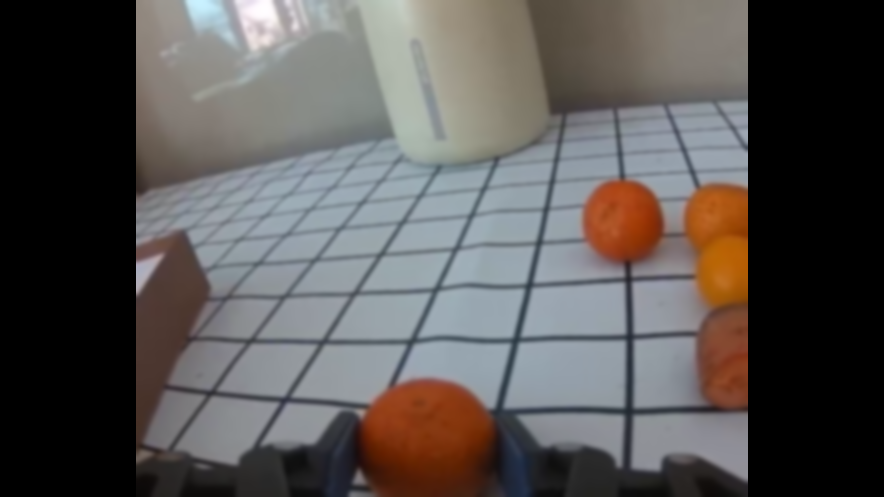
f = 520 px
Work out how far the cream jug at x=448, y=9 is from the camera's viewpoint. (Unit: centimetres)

35.0 centimetres

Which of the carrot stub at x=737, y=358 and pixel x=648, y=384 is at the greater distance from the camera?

pixel x=648, y=384

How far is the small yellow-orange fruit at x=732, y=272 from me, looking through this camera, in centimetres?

17.9 centimetres

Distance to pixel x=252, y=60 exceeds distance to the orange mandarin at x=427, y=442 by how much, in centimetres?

44.5 centimetres

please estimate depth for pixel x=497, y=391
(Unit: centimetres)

19.1 centimetres

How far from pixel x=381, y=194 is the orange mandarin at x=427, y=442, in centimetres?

29.5 centimetres

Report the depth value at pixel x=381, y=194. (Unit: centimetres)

39.6 centimetres

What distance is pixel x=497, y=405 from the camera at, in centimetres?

18.4 centimetres

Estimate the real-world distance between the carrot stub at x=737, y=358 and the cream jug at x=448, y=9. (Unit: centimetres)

30.3 centimetres

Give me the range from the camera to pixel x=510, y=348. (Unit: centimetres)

21.0 centimetres

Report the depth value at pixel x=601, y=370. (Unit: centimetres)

18.6 centimetres

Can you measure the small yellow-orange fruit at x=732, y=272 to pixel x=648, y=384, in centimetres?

5.4 centimetres

